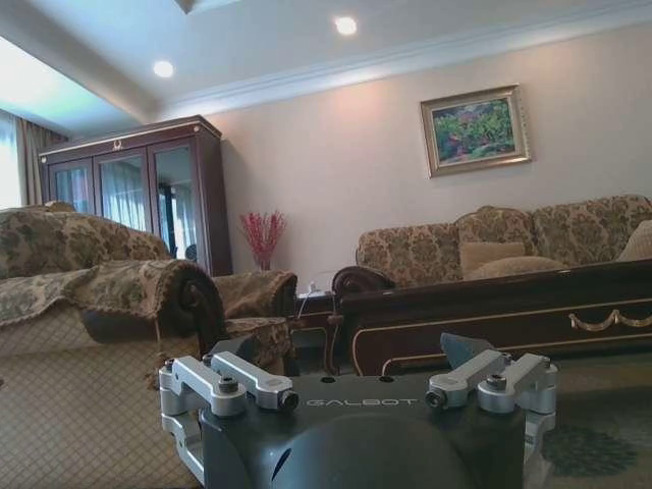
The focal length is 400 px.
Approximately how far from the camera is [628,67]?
3.10 m

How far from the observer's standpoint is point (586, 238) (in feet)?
8.93

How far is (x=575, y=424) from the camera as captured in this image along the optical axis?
1321 mm

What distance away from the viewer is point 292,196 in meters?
3.49

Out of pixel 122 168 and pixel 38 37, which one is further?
pixel 122 168

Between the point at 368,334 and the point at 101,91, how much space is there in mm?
3192

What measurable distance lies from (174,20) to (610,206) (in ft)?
10.71

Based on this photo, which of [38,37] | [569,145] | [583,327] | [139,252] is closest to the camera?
[583,327]

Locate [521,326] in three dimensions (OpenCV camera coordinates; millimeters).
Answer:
(538, 213, 1116)

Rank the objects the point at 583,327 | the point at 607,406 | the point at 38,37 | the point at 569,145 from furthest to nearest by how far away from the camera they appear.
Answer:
the point at 569,145, the point at 38,37, the point at 607,406, the point at 583,327

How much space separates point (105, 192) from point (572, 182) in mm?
3782

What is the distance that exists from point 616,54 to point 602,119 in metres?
0.53

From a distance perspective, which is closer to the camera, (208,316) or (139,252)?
(208,316)

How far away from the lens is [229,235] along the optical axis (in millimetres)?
3555

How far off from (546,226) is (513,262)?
0.70m

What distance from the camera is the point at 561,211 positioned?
9.279 feet

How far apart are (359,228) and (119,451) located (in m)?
2.52

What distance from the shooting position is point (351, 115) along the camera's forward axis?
11.371ft

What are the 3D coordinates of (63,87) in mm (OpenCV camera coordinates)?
(-1991, -1229, 3012)

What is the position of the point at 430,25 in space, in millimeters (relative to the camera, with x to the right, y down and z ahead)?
(816, -1782, 3180)

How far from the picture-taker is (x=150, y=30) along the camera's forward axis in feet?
9.26

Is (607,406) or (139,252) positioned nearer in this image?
(607,406)

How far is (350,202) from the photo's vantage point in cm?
339.9
